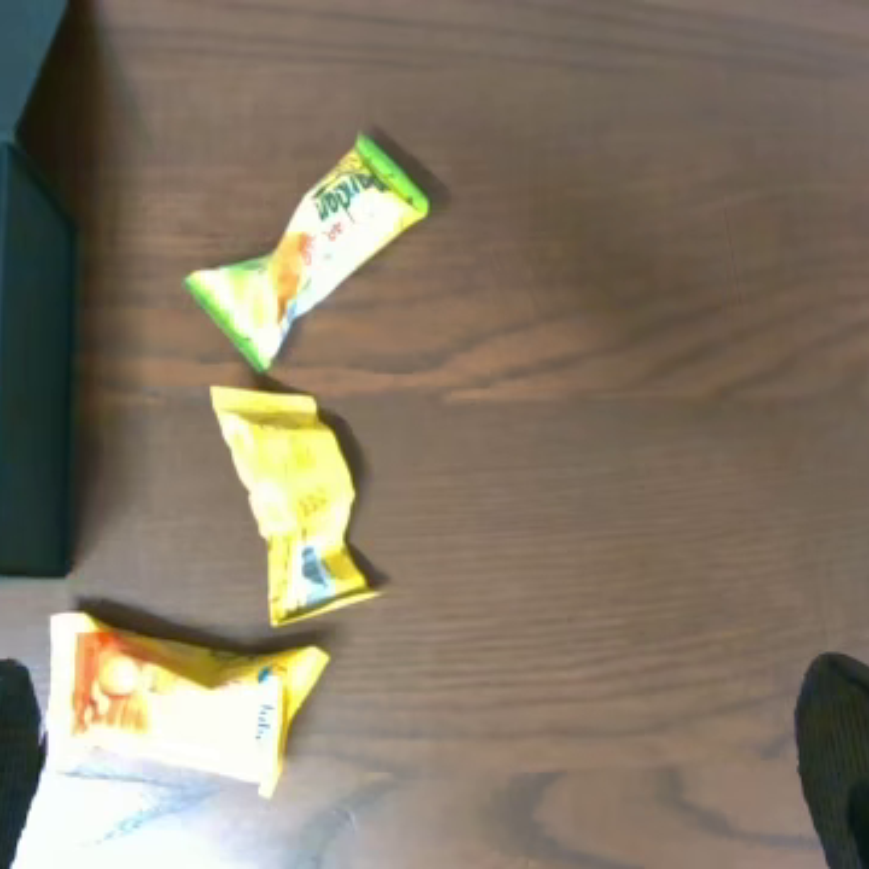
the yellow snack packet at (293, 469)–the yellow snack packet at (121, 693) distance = 119 mm.
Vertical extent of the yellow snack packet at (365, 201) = 35 mm.
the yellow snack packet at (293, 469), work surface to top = 36 mm.
